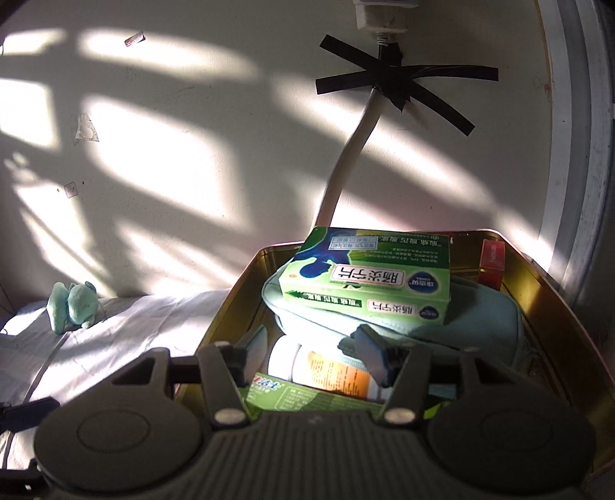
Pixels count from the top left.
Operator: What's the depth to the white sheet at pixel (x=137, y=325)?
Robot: 356 millimetres.
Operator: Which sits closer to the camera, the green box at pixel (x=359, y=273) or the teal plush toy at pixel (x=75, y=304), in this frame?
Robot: The green box.
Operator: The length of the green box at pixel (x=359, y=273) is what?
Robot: 123 millimetres.
